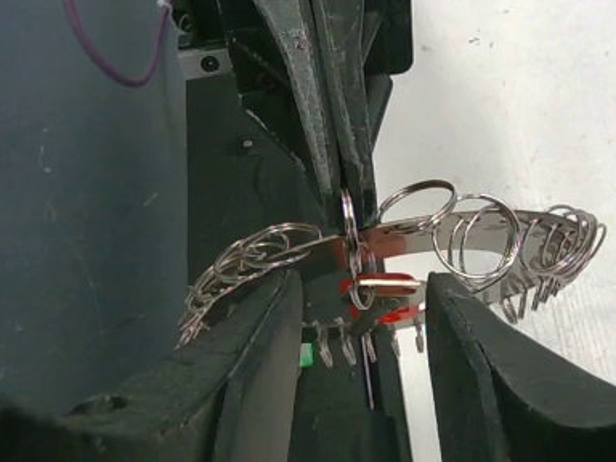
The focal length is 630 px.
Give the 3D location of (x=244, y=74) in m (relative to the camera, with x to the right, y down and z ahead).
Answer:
(-0.020, -0.049, 0.201)

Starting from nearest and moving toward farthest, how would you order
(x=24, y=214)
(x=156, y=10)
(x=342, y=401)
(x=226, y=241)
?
(x=342, y=401)
(x=226, y=241)
(x=24, y=214)
(x=156, y=10)

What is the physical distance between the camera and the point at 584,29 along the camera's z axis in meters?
0.52

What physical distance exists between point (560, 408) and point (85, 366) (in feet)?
1.63

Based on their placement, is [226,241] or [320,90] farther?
[226,241]

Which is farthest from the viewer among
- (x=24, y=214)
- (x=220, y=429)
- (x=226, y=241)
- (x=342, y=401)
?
(x=24, y=214)

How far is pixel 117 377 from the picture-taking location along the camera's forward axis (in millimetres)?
502

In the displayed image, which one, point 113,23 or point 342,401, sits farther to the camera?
point 113,23

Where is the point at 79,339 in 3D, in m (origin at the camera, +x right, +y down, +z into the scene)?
(-0.180, 0.085, 0.524)

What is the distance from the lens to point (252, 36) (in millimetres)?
191

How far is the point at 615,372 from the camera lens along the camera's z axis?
0.41 m

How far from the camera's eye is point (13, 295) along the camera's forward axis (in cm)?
55.7

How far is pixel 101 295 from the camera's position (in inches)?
21.04

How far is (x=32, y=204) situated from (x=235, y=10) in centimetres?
46.1

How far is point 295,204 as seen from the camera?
0.52 meters

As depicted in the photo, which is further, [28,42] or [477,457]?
[28,42]

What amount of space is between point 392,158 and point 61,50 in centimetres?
37.2

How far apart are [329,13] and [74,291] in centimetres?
44.8

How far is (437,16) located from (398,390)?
0.33m

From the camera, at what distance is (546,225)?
16.4 centimetres

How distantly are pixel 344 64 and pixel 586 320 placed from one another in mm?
344

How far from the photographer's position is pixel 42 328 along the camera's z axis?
538mm

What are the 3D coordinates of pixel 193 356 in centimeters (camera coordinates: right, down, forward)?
(-1.7, 1.8, 9.6)
